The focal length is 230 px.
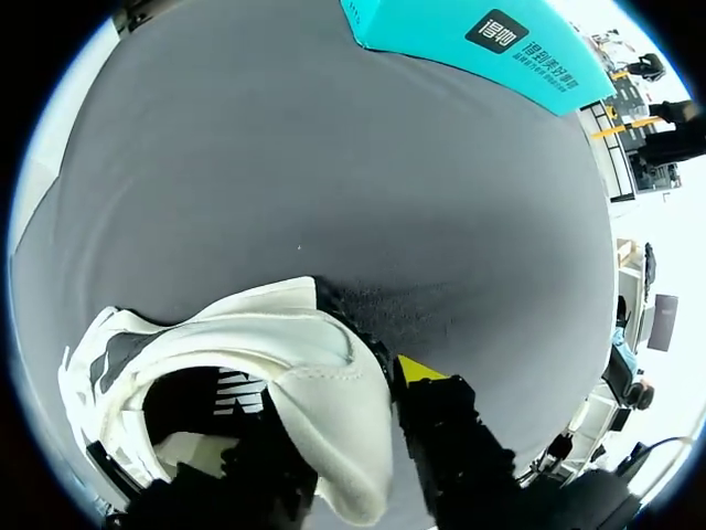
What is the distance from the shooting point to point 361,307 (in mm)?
152

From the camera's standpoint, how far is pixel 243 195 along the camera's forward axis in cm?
12.8

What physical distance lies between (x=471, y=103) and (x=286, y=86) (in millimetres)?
183

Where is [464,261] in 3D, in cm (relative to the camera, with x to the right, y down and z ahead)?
(7.7, -0.9, 17.6)

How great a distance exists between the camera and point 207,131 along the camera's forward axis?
4.54 inches

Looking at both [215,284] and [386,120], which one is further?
[386,120]

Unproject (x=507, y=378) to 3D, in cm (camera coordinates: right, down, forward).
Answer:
(15.2, 11.7, 20.2)

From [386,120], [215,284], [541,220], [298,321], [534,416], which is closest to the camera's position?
[298,321]

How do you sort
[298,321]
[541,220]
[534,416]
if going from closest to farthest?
1. [298,321]
2. [541,220]
3. [534,416]

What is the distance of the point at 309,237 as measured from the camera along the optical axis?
14.1 centimetres

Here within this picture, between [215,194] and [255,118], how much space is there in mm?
63

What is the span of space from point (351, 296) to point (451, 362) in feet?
0.342

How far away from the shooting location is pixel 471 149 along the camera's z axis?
0.583 ft

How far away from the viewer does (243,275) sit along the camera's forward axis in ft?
0.427

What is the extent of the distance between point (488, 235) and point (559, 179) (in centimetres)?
20.4

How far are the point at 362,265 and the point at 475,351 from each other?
12.9 centimetres

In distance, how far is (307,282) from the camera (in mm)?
137

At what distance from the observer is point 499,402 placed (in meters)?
0.201

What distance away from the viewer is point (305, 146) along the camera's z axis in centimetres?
13.8

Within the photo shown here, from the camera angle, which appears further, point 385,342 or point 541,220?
point 541,220

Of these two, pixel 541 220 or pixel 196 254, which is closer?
pixel 196 254

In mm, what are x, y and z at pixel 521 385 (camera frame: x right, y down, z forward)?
(184, 138, 212)

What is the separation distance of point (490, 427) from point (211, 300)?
1.009ft
